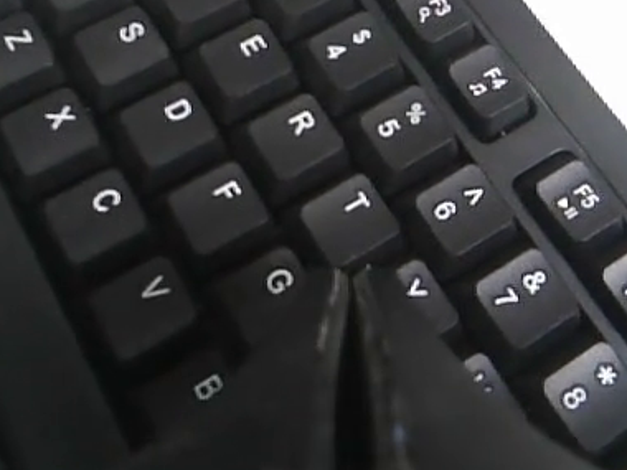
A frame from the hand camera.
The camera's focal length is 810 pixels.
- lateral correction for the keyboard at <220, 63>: left
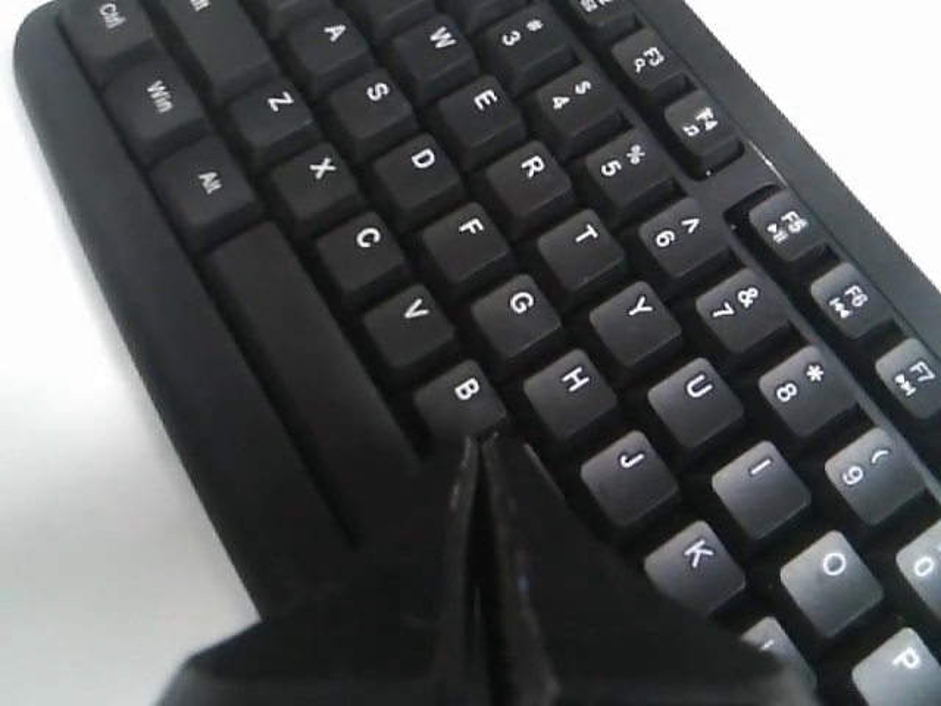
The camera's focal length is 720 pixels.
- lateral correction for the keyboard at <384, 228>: left
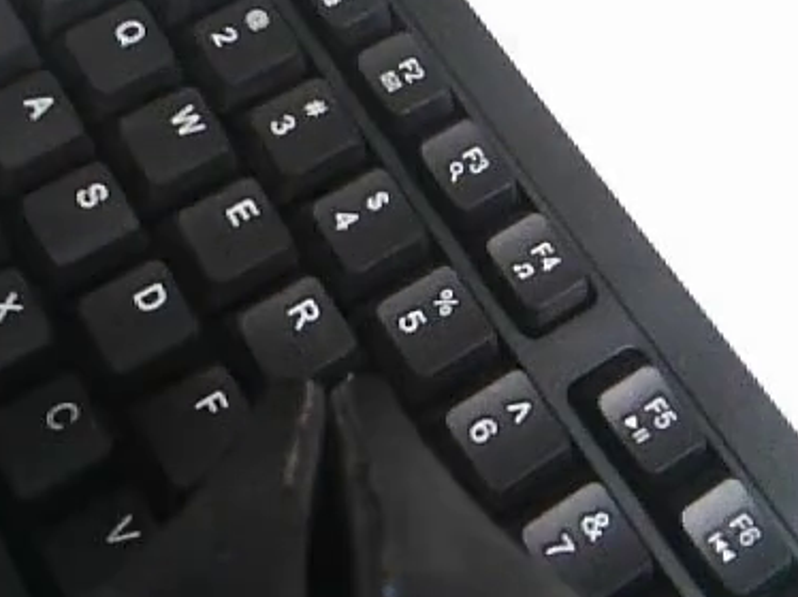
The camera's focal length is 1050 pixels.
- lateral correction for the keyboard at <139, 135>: left
